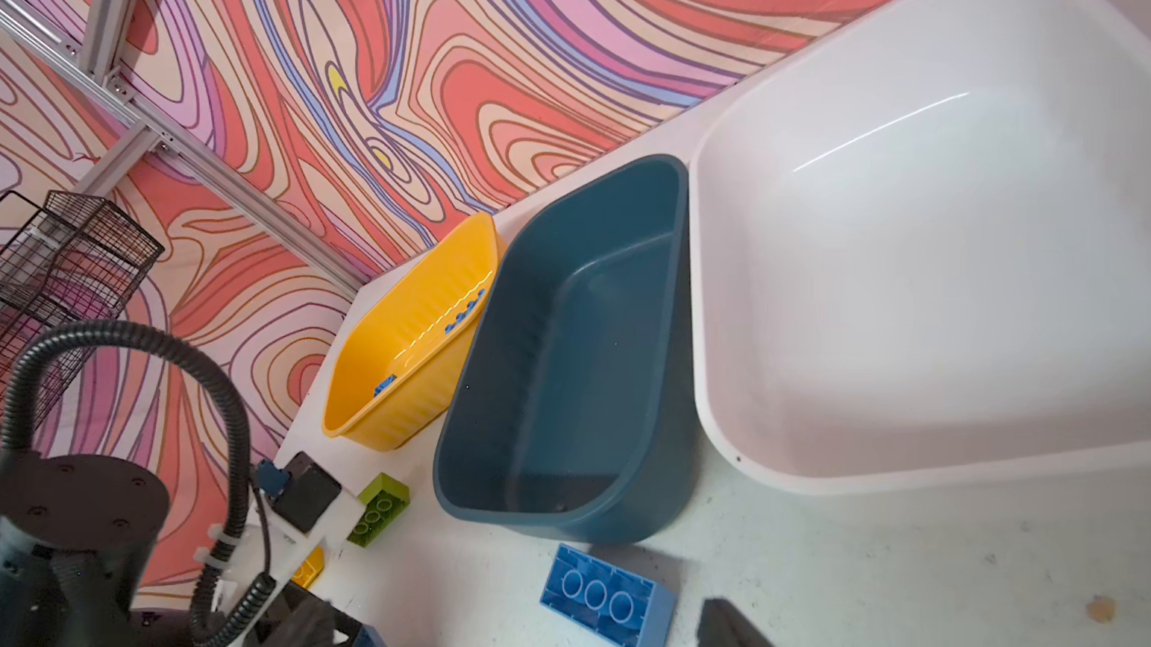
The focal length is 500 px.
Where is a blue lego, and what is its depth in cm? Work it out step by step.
Position in the image: (619, 604)
Edge pixels: (548, 579), (668, 628)
Span in the image = √((668 - 548)² + (628 - 579)²) = 130 px
Actual span ≈ 6.8 cm
Depth = focal length · actual span / span in the image = 500 · 6.8 / 130 = 26.2 cm
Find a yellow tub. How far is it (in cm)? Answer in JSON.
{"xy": [410, 381], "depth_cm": 43.6}
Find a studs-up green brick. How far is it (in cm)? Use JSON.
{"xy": [385, 496], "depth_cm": 43.5}
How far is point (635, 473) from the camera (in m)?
0.222
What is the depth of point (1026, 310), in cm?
20.9
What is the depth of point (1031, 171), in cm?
23.5
